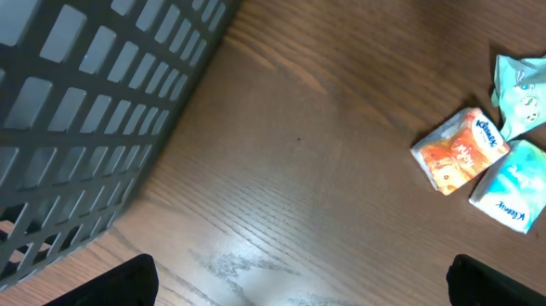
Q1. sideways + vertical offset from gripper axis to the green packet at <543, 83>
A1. right 0.215 m, then up 0.023 m

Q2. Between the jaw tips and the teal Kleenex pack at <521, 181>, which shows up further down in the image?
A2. the jaw tips

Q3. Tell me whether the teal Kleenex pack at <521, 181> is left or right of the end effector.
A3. right

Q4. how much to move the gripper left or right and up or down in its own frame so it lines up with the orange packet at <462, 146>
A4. right 0.149 m, then down 0.031 m

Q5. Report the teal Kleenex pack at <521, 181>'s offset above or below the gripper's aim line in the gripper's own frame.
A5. down 0.059 m

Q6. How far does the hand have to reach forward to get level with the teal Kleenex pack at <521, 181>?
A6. 0.168 m

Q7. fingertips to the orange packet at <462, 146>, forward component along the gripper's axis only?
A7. 0.182 m

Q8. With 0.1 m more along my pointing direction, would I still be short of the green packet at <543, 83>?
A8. yep

